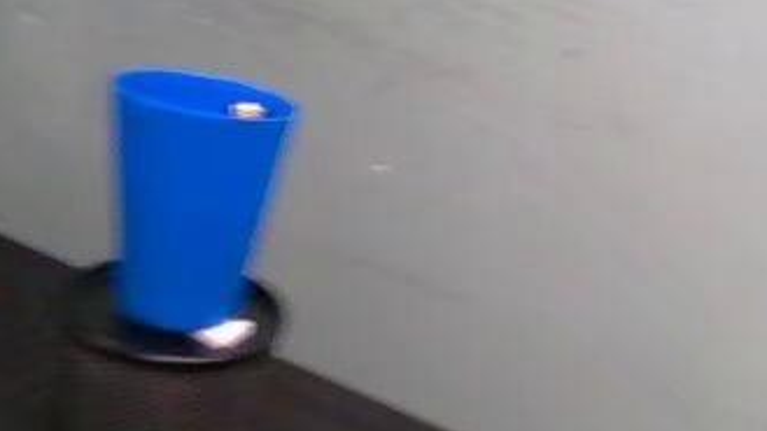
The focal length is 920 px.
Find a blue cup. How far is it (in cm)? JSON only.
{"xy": [201, 136], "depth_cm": 29.0}
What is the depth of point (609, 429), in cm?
78.9
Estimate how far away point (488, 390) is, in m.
0.825
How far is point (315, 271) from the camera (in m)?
0.864
